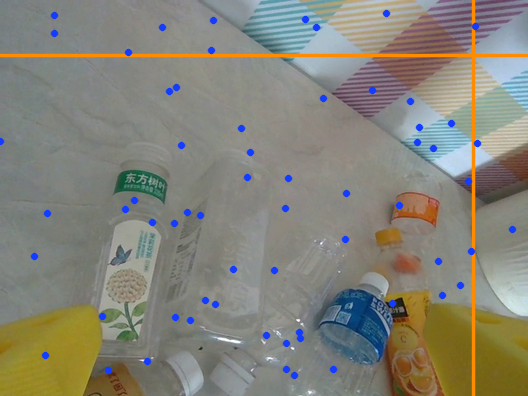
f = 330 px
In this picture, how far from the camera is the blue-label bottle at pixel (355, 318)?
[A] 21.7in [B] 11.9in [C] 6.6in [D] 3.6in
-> B
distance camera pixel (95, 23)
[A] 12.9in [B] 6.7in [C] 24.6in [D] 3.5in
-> A
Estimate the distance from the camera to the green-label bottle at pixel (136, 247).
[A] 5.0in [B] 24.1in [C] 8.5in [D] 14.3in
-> C
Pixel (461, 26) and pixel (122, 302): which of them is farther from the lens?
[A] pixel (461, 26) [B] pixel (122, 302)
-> A
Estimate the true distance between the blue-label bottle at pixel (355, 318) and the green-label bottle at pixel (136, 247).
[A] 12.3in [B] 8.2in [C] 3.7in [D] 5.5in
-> B
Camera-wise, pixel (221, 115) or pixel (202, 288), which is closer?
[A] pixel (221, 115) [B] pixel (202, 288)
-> B
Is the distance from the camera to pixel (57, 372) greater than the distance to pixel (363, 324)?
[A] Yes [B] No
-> B
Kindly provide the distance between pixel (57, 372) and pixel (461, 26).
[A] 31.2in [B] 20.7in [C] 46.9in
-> B
